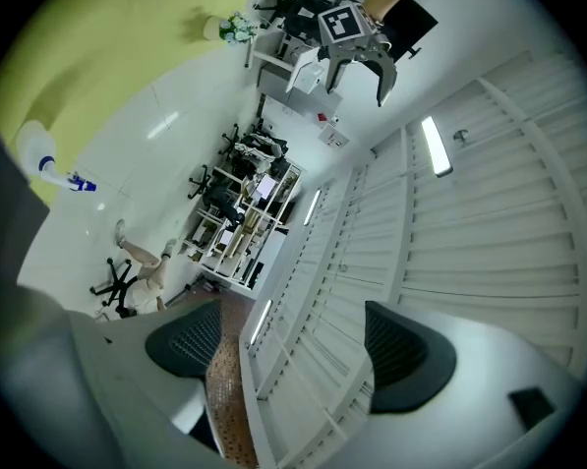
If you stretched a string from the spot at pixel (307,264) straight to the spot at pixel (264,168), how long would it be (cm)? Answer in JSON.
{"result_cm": 236.9}
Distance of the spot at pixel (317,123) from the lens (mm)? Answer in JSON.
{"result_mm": 2370}
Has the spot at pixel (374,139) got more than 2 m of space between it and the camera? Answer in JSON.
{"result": true}
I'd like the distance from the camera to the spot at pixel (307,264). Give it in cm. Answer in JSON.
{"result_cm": 356.0}
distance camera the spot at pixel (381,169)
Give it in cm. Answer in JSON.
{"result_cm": 255.3}
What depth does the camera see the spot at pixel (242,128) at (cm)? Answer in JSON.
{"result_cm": 273.1}
